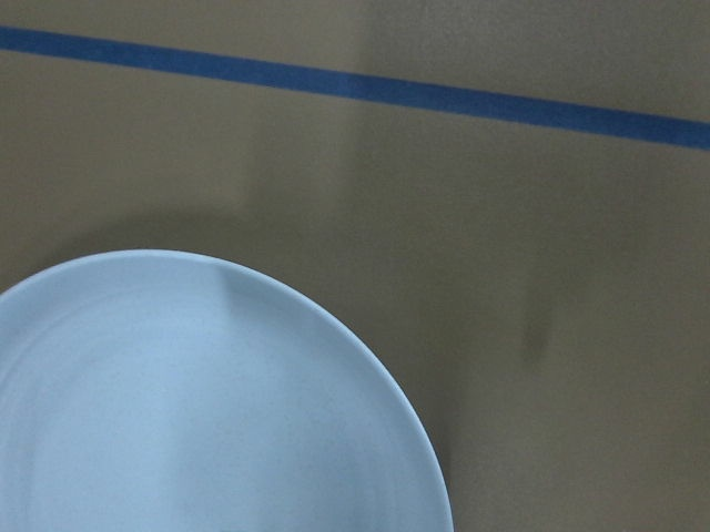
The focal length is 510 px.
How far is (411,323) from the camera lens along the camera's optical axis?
213 mm

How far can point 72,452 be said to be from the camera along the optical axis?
22.4 cm

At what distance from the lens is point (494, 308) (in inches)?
8.20

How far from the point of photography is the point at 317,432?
0.213 meters

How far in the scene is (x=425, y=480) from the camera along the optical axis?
0.627 feet

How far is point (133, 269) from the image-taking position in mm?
200

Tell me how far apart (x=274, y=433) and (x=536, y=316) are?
4.67 inches

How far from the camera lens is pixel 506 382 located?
211mm

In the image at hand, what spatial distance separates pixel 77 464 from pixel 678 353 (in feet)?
0.839

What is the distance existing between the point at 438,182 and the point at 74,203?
157 mm

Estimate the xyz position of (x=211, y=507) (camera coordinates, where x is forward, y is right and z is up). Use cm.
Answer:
(22.1, -6.2, -10.5)

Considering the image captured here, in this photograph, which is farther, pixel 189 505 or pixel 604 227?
pixel 189 505

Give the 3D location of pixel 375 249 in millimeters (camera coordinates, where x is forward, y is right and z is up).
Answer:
(211, 8, 6)

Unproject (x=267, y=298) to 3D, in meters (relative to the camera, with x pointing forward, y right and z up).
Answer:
(0.198, -0.034, -0.013)

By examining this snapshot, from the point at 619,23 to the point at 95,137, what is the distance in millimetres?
216

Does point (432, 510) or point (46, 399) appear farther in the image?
point (46, 399)

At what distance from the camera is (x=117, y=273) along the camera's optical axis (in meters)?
0.201

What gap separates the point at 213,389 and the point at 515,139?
0.527 ft

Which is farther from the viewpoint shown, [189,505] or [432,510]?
[189,505]

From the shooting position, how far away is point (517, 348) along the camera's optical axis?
0.209 m
